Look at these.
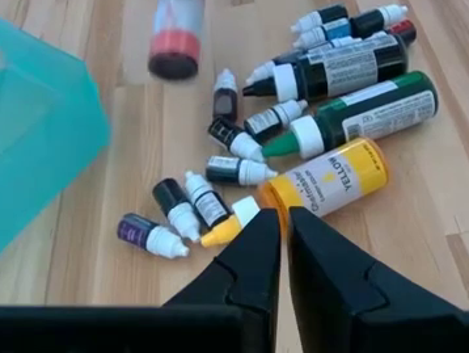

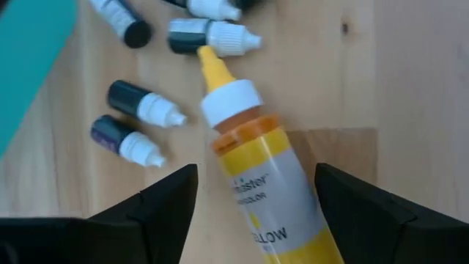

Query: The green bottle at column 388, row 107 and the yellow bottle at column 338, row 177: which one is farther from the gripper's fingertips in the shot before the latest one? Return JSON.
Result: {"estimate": "green bottle"}
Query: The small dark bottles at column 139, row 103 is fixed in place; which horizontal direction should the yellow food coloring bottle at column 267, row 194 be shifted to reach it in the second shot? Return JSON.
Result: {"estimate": "left"}
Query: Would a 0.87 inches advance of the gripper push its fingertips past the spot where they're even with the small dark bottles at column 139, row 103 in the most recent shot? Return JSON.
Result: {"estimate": false}
